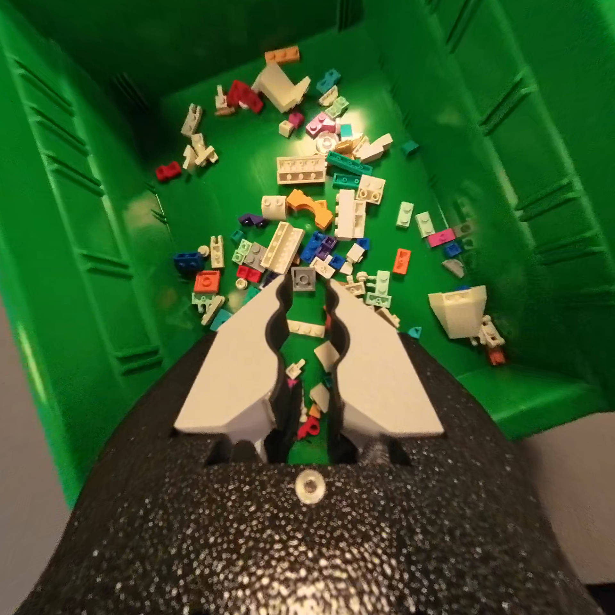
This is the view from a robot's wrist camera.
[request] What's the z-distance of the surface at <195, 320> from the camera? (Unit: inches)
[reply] I'd say 6.9in.
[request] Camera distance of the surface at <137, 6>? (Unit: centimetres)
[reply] It's 14.0cm away.
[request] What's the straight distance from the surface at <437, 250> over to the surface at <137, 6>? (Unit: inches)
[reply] My estimate is 8.8in.
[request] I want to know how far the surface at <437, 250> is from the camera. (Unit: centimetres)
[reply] I'd estimate 17.6cm.
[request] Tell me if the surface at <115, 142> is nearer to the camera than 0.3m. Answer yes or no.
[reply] Yes
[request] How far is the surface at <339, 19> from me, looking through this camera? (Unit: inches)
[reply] Roughly 7.0in.
